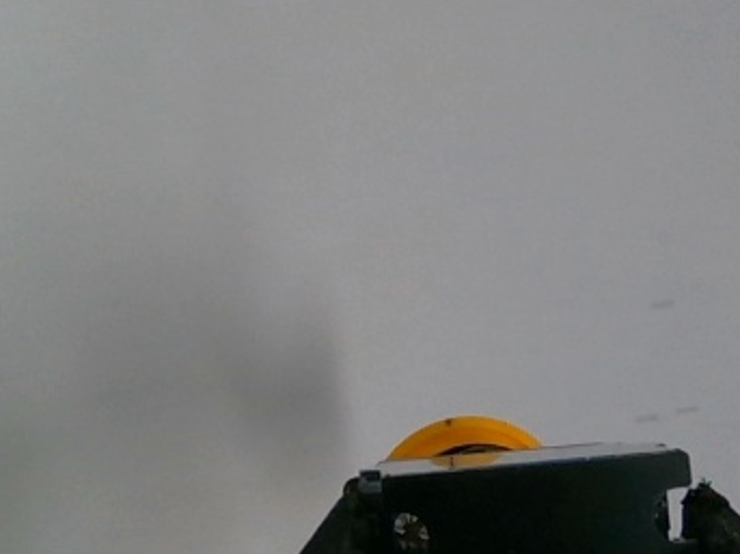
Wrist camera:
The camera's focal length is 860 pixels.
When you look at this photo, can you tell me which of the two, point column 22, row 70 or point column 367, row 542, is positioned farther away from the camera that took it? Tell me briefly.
Point column 22, row 70 is farther.
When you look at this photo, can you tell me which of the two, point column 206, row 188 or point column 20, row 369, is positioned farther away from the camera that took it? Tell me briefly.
Point column 206, row 188 is farther.
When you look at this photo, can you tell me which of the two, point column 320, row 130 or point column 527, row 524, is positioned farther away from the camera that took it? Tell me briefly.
Point column 320, row 130 is farther.
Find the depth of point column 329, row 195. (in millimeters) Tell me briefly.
It's 247 mm away.
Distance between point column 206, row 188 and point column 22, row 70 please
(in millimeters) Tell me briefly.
It's about 48 mm.
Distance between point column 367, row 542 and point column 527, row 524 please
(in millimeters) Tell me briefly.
It's about 16 mm.
